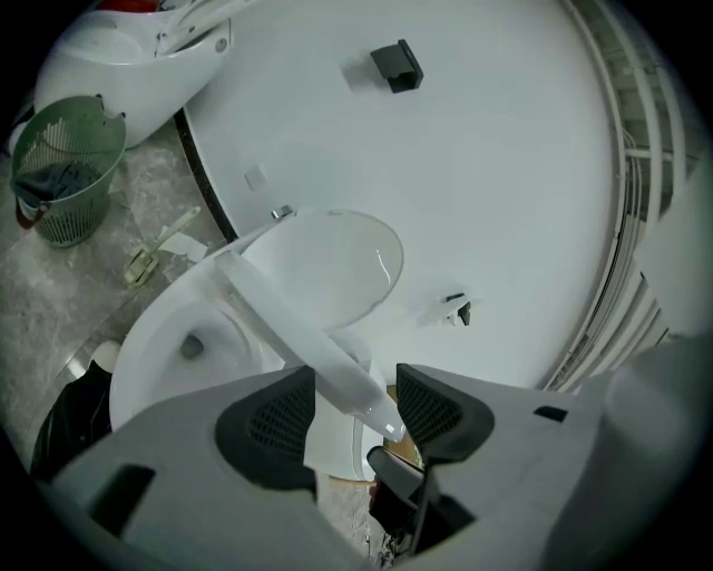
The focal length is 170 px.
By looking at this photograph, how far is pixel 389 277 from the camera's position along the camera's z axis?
473 mm

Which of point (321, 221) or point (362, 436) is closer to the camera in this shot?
point (321, 221)

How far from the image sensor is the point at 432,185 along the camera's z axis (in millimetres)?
593

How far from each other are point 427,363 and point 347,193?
1.26 meters

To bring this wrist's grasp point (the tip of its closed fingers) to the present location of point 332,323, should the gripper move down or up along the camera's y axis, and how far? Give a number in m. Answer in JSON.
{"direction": "down", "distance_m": 0.072}

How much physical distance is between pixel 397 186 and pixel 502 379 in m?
2.12

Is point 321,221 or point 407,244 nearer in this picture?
point 321,221

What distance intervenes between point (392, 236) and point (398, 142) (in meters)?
0.44

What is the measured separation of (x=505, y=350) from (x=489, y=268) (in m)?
0.89

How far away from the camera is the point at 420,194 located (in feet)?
2.03

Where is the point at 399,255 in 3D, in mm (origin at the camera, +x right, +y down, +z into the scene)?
(116, -77, 448)

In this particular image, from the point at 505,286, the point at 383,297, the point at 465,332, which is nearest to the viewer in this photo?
the point at 383,297

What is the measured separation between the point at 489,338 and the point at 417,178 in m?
1.16

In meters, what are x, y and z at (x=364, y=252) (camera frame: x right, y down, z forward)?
(0.021, -0.082, 0.433)

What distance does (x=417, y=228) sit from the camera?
0.69 meters

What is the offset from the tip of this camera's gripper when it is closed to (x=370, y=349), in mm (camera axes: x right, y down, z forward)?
(88, 410, 1031)

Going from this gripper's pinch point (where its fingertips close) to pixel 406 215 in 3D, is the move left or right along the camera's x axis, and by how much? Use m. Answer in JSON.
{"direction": "right", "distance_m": 0.201}

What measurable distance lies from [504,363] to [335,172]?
1919 mm

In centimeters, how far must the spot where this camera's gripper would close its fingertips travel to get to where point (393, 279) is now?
38.6

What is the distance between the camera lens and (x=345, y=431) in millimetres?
692

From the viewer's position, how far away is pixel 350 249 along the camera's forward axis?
42.4 centimetres

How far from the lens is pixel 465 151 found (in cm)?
49.7

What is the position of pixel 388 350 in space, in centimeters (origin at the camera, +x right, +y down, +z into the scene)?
(22.1, 47.0, 113.0)

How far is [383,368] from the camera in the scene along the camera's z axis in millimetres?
1256

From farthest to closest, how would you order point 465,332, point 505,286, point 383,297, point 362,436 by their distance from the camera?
1. point 465,332
2. point 505,286
3. point 362,436
4. point 383,297

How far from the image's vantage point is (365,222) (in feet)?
1.30
